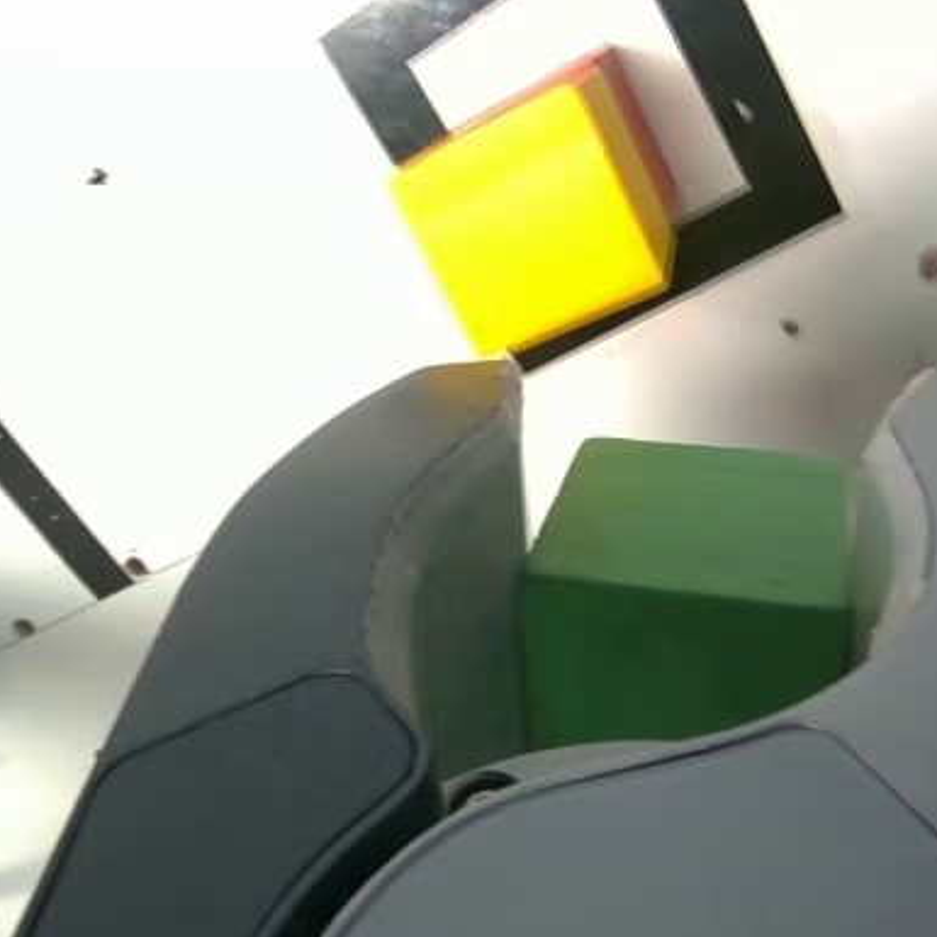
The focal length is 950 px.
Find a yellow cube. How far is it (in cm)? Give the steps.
Position in the image: (539, 220)
Edge pixels: (494, 116), (585, 321)
Apparent size = √((585 - 494)² + (321 - 116)²) = 224 px
Physical size ≈ 4.1 cm
Depth = focal length × physical size / apparent size = 950 × 4.1 / 224 = 17.4 cm
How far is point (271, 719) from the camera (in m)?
0.07
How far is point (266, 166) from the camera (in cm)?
26.5
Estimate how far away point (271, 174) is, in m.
0.27
